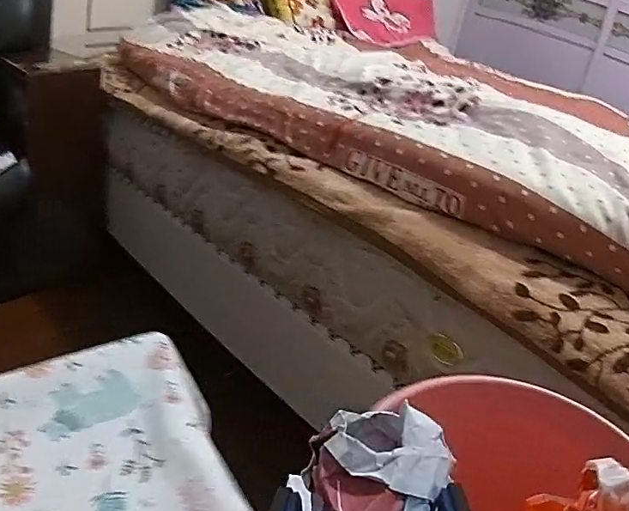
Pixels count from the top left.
depth of the surface at (539,18) (cm):
258.9
lens-to-surface at (607,182) distance (cm):
59.8
camera depth of the surface at (60,372) (cm):
31.3
direct distance the surface at (60,372)–the surface at (539,18) (cm):
303.0
distance camera to the surface at (144,150) (cm):
106.4
